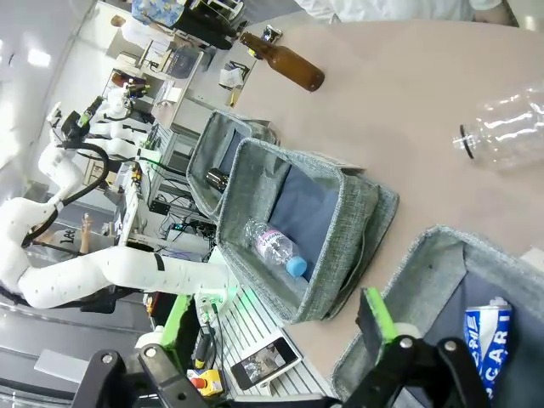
* **camera range to the spot at 96,90:** 164in
* **distance from camera to the spot at 31,145:** 140in
* **range to the spot at 325,14:** 26in
* **the spot at 402,270 distance from lens:** 11in
